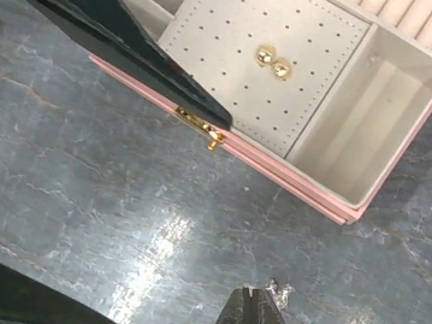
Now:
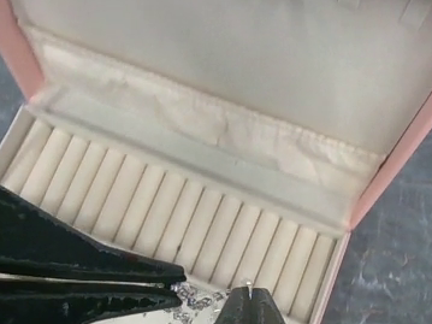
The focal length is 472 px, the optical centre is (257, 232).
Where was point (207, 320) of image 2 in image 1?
[349, 42]
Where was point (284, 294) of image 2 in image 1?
out of view
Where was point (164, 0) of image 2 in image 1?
out of view
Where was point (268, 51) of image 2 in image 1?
out of view
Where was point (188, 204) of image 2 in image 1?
out of view
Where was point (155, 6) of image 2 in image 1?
out of view
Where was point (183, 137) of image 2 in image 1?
out of view
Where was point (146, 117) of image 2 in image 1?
out of view
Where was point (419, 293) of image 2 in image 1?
out of view
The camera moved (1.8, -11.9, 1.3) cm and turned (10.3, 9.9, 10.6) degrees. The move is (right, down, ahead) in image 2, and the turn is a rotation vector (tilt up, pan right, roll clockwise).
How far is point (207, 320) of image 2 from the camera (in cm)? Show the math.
In image 1: (349, 42)
Lens distortion: small
With the camera's turn undone = (349, 42) rotated by (-10.3, -9.9, -10.6) degrees = (237, 131)
Shift in y = 131 − 320 = -189 px
Pixels from centre = 131 − 232 = -101 px
Depth = (focal length × move down − pixels from centre × move ahead) / shift = (472 × (-11.9) − (-101) × 1.3) / (-189) = (-5616.8 − (-131.3)) / (-189) = -5485.5 / (-189) = 29.0 cm
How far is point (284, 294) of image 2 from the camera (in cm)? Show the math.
In image 1: out of view, so can't triangulate
Depth ≈ 29.8 cm
